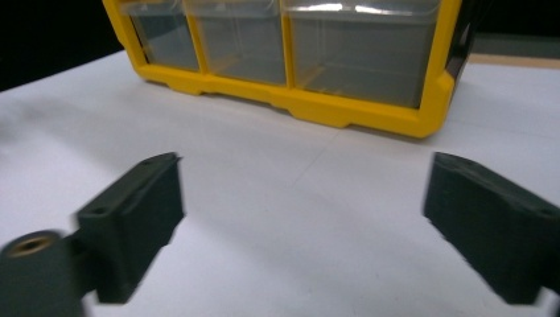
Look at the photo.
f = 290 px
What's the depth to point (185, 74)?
34.9 cm
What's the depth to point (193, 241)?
17.7 cm
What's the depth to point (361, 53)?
22.2 cm
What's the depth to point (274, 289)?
14.6 cm
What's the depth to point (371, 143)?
23.7 cm
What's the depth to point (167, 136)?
28.3 cm
